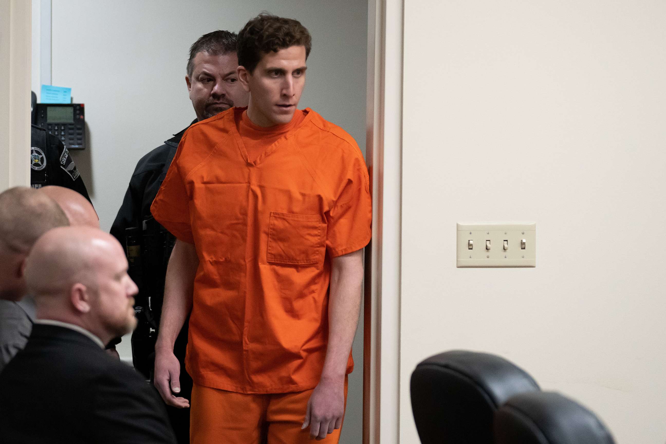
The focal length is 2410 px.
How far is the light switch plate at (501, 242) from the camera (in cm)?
628.3
